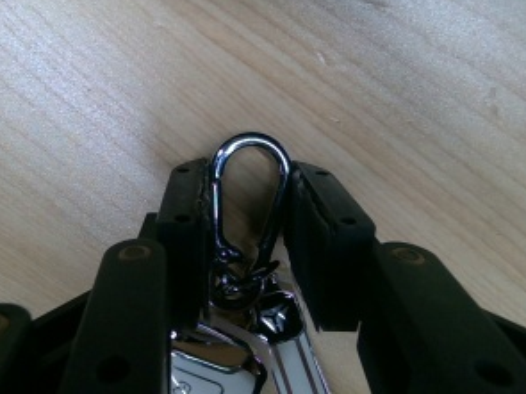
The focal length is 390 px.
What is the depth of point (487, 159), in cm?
10.4
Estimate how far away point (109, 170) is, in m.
0.105
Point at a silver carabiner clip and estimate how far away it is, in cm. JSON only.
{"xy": [238, 287], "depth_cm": 9.2}
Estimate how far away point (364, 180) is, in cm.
10.6
